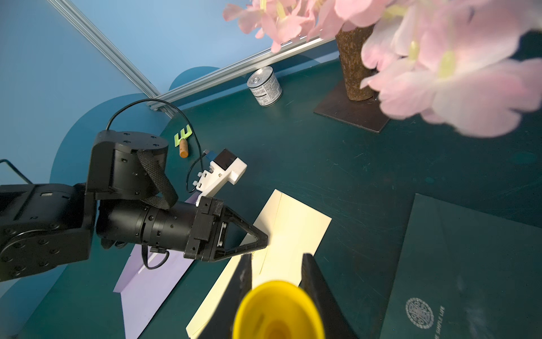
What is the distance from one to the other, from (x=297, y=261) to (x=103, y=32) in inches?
35.13

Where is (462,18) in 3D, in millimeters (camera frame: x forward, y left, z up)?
(64, -65, 44)

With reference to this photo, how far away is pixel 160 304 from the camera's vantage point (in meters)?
0.311

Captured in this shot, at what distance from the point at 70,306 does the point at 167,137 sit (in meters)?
0.490

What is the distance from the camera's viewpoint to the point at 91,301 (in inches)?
15.45

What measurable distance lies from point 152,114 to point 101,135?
65.5 centimetres

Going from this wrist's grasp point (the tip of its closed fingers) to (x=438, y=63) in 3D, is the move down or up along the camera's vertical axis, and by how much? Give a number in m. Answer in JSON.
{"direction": "up", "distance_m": 0.085}

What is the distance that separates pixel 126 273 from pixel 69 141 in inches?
17.44

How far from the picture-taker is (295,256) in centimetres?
25.8

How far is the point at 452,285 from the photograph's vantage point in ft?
0.584

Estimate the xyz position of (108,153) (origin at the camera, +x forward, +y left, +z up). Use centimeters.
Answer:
(19.8, 17.0, 0.4)

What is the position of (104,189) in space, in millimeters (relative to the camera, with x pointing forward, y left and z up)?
(205, 181, -32)

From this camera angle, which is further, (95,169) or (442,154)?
(442,154)

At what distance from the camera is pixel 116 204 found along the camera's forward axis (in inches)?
8.68

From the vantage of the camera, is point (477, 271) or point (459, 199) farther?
point (459, 199)

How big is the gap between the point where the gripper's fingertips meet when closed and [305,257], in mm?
13

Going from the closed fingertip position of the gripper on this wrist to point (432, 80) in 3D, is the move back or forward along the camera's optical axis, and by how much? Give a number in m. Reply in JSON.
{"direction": "back", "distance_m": 0.019}

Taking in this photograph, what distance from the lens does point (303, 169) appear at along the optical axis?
0.340 meters

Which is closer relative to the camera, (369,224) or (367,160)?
(369,224)

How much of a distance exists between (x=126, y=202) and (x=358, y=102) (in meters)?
0.401

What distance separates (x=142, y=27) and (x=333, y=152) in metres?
0.689

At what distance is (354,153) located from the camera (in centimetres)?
31.1

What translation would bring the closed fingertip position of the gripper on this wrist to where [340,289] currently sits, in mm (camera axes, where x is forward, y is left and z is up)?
(120, -74, -88)

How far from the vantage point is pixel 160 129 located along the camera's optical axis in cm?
79.5

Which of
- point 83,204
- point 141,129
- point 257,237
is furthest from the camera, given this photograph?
point 141,129

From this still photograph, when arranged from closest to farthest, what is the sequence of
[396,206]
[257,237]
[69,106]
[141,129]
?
1. [396,206]
2. [257,237]
3. [69,106]
4. [141,129]

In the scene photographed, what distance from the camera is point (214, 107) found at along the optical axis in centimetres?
67.9
